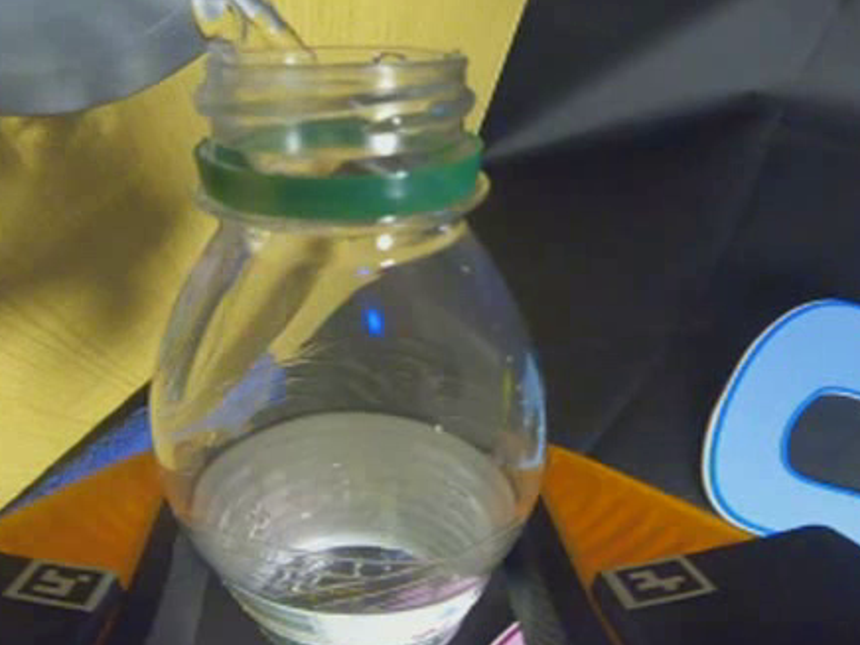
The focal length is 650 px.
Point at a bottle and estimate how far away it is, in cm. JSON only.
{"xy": [344, 399], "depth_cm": 8.4}
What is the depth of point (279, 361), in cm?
8.4
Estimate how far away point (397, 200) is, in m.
0.077
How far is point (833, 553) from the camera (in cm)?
6.6
